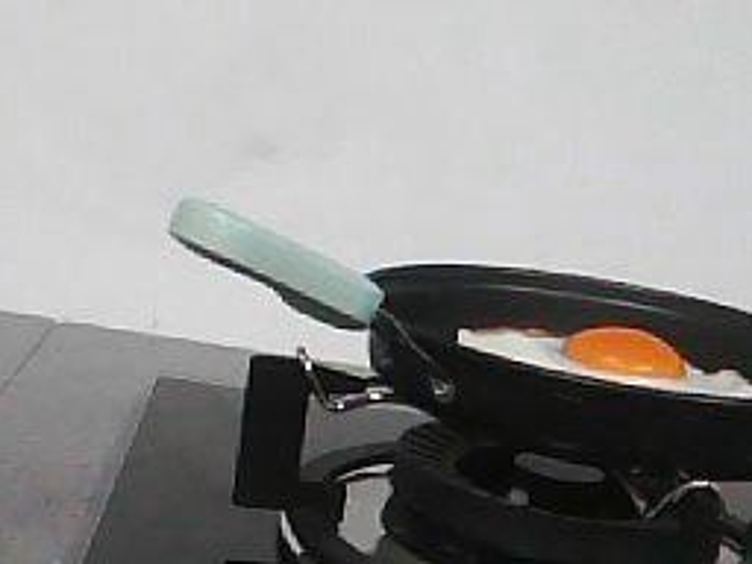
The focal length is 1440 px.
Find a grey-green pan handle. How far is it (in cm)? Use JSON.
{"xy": [330, 292], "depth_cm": 37.9}
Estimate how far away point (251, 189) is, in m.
0.72
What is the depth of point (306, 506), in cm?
46.2
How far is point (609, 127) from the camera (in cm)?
71.3
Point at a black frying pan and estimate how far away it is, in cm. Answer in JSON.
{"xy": [624, 433], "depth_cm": 38.7}
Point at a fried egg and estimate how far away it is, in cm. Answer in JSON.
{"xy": [612, 353], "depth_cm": 47.2}
